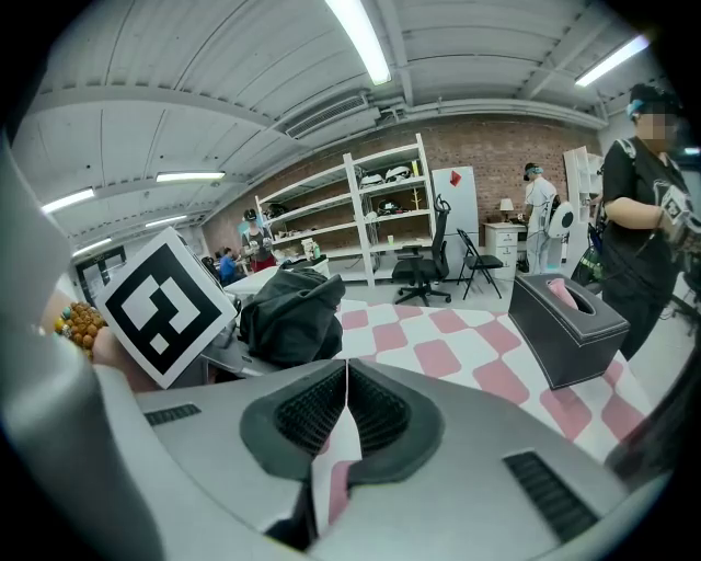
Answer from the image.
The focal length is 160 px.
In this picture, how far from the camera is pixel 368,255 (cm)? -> 253.2 cm
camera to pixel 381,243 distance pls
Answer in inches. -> 109.0 in
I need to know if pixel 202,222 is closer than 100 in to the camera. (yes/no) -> No
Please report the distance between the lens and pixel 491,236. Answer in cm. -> 198.9 cm
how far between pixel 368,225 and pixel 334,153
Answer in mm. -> 1640 mm
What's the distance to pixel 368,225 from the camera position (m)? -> 2.594 m
